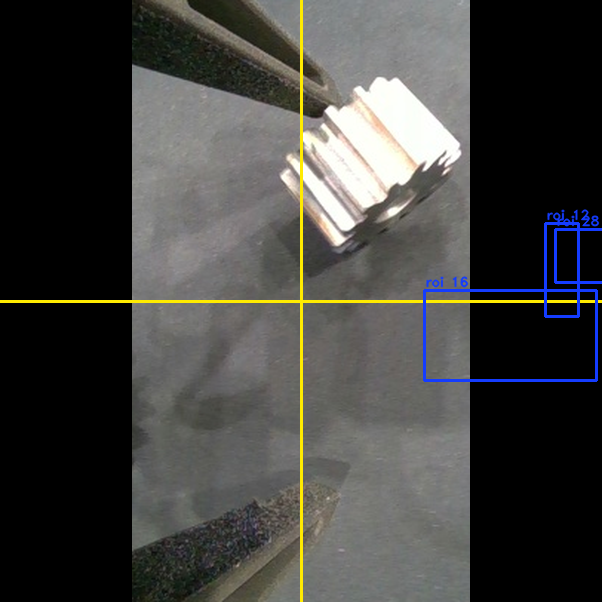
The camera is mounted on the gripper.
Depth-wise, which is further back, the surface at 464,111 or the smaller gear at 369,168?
the surface at 464,111
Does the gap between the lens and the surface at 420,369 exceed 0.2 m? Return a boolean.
false
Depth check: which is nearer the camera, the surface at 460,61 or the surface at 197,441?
the surface at 460,61
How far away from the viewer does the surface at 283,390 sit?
about 0.16 m
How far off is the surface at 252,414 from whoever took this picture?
about 0.16 m
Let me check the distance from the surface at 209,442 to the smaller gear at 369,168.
about 0.11 m
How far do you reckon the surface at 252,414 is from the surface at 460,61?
about 0.13 m
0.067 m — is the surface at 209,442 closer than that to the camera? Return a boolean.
false
